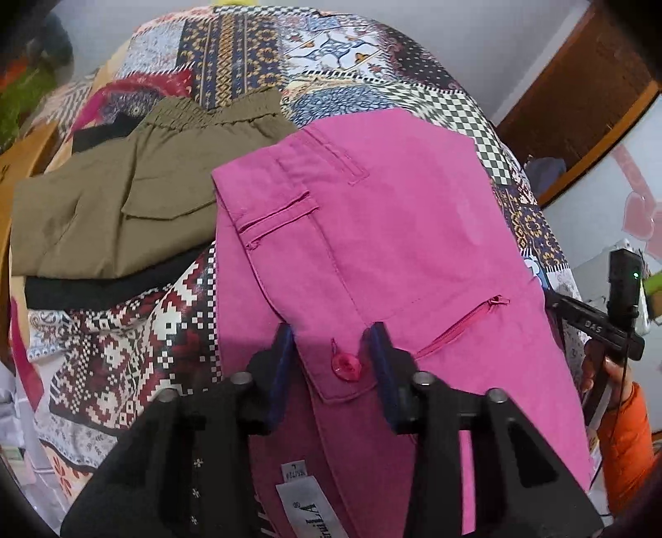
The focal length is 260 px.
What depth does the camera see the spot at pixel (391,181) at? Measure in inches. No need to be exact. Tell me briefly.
I'd estimate 6 inches.

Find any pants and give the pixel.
(372,232)

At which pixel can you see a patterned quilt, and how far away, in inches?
(124,344), 6 inches

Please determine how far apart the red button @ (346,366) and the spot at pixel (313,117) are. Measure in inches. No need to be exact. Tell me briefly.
10 inches

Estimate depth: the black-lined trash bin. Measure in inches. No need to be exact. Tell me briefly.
The camera can't see the black-lined trash bin from here.

